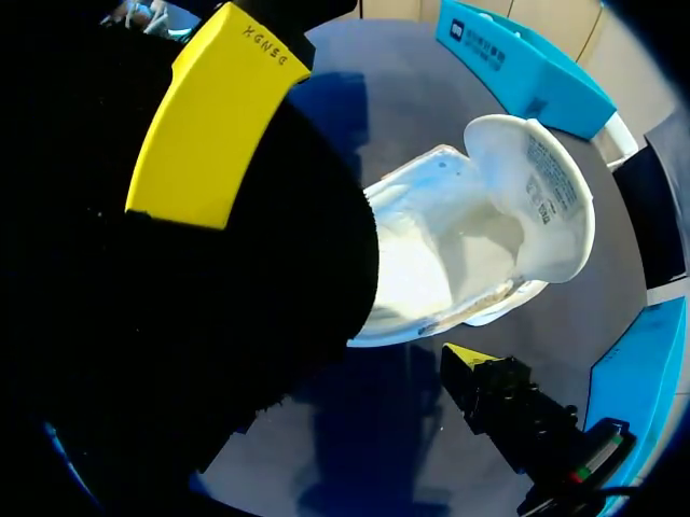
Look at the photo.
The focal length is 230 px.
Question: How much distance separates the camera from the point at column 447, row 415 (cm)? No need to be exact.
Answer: I'd say 17 centimeters.

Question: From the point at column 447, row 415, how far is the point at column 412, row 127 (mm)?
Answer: I get 329 millimeters.

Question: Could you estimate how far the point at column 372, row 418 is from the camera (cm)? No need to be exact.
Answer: It's 17 centimeters away.

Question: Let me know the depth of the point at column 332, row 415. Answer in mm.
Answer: Roughly 176 millimeters.

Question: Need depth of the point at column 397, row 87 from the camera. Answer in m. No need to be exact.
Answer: I'd say 0.27 meters.

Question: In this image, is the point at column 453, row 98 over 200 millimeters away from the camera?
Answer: yes

